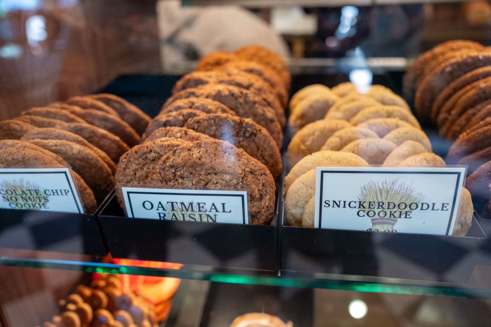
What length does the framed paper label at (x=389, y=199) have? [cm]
~10.4 cm.
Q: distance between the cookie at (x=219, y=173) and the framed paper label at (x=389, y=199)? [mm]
~125 mm.
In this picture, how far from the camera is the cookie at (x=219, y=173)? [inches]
~13.3 in.
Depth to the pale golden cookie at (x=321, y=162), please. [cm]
~36.8 cm.
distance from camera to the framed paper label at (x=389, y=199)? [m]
~0.326 m.
